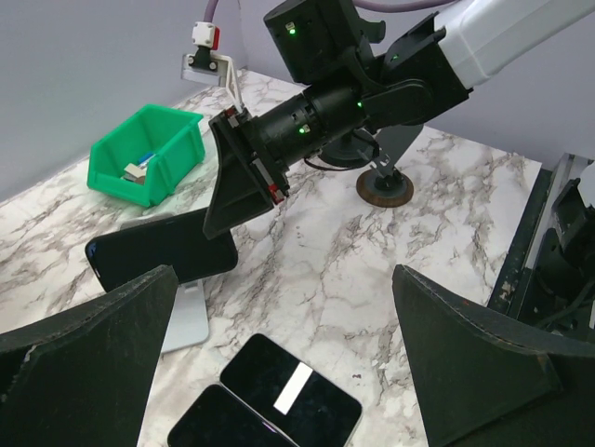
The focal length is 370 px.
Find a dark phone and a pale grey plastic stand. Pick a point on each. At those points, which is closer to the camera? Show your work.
Dark phone: at (123, 255), depth ≈ 38.1 cm
Pale grey plastic stand: at (189, 321), depth ≈ 44.0 cm
Compare the depths: 38.1 < 44.0
Closer: dark phone
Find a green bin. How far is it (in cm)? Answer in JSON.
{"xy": [172, 151], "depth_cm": 57.2}
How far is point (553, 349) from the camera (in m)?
0.06
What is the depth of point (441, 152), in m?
0.67
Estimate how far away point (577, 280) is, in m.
0.41
